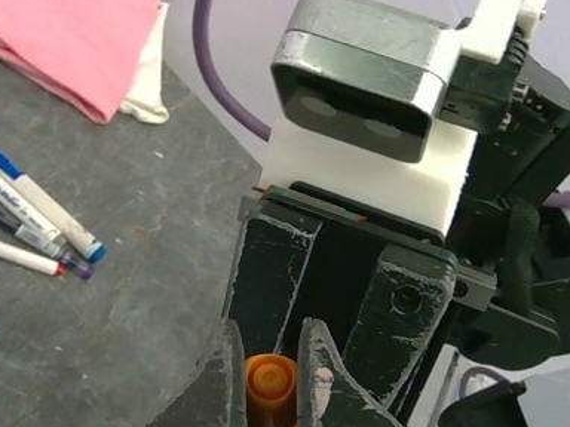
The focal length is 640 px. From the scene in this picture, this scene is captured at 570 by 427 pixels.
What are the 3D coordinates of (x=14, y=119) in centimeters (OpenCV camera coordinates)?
(-21.8, -7.5, 51.9)

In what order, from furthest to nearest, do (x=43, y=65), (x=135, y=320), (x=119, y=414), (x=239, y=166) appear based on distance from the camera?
(x=239, y=166) → (x=43, y=65) → (x=135, y=320) → (x=119, y=414)

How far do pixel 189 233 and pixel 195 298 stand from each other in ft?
0.246

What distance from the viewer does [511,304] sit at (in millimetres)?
269

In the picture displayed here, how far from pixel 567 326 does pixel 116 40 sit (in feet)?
1.668

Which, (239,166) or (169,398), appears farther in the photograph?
(239,166)

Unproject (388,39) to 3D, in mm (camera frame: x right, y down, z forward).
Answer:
(24, -41, 154)

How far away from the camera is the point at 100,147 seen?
571 mm

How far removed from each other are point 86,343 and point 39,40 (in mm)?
291

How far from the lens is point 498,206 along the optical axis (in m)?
0.263

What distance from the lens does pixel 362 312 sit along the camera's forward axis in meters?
0.174

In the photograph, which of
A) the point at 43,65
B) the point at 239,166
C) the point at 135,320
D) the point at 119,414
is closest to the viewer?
the point at 119,414

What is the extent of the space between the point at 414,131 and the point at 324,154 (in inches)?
1.44

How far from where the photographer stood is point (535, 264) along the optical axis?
0.927ft

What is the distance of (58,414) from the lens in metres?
0.369

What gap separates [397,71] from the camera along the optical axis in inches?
5.97

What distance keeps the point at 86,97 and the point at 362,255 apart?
1.493 feet

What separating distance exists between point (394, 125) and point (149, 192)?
0.437m

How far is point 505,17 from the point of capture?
16.1 centimetres

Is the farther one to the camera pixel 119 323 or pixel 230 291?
pixel 119 323

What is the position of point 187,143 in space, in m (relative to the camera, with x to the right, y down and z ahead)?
(-0.101, -0.072, 0.673)

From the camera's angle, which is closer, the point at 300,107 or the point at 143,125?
the point at 300,107

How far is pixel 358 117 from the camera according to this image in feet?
0.555
